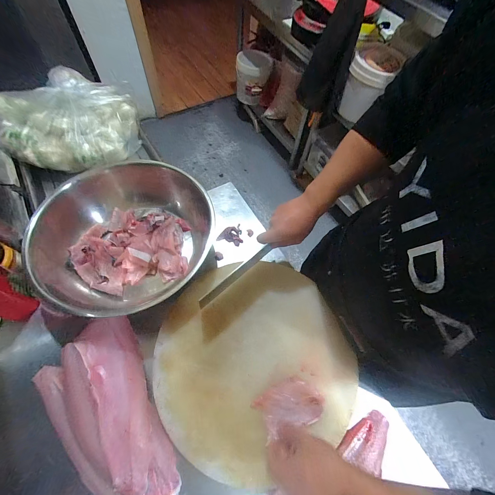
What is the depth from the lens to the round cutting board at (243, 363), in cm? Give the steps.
Edge pixels: (263, 261), (262, 491)
Physical size parallel to the image plane ~ 47.7 cm
Apparent size = sqrt((263 - 262)**2 + (491 - 261)**2) = 230 px
Focal length ~ 240 px
Distance = focal length * physical size / apparent size = 240 * 47.7 / 230 = 49.8 cm
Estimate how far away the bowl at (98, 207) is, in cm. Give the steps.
Edge pixels: (22, 237), (215, 236)
Physical size parallel to the image plane ~ 45.2 cm
Apparent size = sqrt((215 - 22)**2 + (237 - 236)**2) = 193 px
Distance = focal length * physical size / apparent size = 240 * 45.2 / 193 = 56.2 cm
